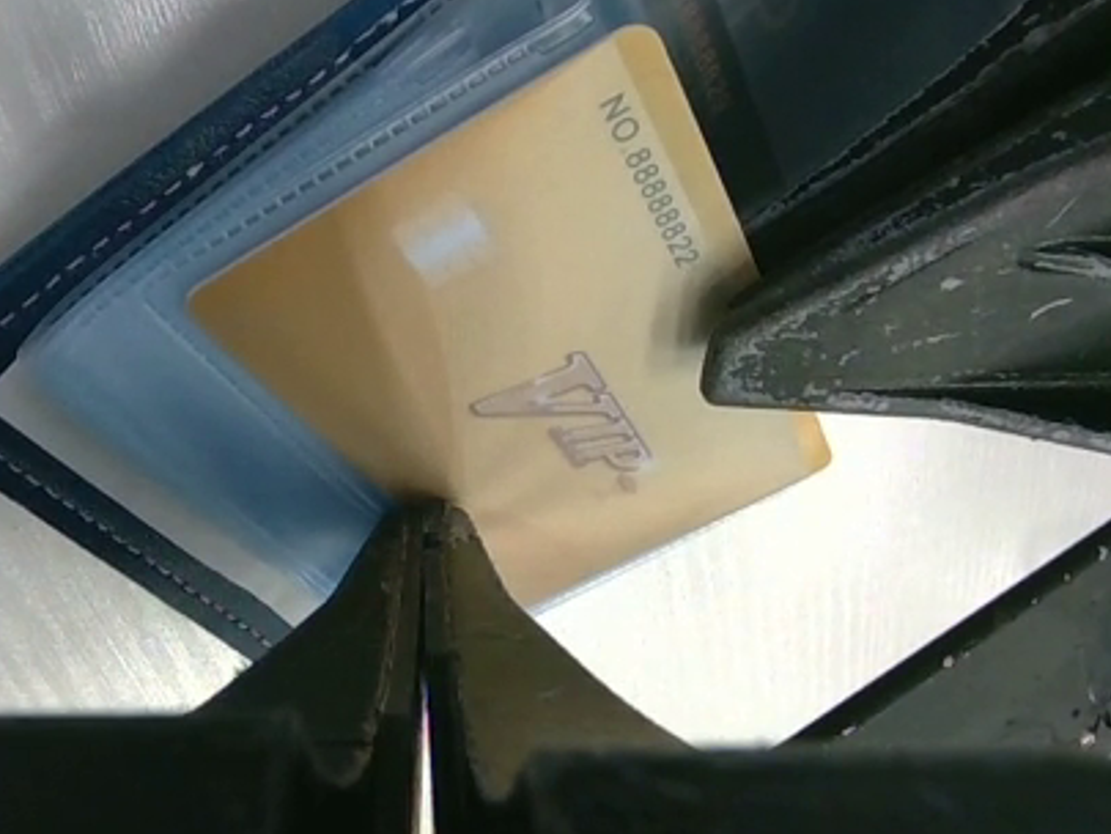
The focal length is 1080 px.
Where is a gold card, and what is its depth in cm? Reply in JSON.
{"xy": [486, 325], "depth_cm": 12.1}
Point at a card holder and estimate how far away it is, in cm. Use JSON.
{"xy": [69, 382], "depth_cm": 11.1}
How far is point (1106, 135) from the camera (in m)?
0.10
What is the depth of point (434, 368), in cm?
12.3
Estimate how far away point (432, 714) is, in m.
0.09
